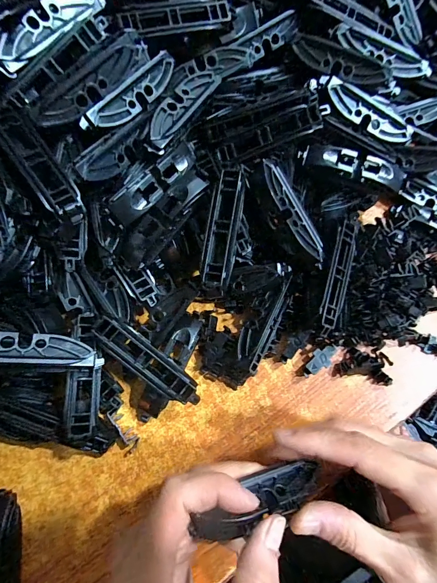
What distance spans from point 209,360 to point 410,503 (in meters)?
0.132

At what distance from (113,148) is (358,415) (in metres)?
0.244

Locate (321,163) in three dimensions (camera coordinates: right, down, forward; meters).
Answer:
(0.074, -0.093, 0.229)

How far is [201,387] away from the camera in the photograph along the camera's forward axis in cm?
23.2

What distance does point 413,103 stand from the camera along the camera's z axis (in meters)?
0.265

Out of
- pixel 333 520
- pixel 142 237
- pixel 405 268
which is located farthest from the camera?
pixel 405 268

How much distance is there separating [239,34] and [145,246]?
0.179 metres

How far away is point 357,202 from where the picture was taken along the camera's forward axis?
0.240 metres

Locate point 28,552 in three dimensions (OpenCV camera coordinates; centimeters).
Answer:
(-12.2, 16.8, 20.4)

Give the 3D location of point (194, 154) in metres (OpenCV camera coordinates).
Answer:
(-0.017, -0.097, 0.224)

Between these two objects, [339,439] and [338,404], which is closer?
[339,439]

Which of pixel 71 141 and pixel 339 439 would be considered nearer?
pixel 339 439

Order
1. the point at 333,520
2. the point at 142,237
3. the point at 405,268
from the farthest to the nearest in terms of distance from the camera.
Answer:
the point at 405,268 > the point at 142,237 > the point at 333,520

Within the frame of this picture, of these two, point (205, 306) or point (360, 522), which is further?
point (205, 306)

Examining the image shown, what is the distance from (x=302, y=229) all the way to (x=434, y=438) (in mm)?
524

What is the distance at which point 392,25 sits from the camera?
0.246 m

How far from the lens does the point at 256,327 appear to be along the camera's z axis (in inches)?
8.64

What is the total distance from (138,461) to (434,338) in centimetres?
23.3

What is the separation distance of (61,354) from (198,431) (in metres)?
0.107

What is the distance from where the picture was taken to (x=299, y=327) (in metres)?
0.228

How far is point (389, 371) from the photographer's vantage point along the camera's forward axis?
23.4 cm

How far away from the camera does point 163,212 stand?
0.668 ft

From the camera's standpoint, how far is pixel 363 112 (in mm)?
231
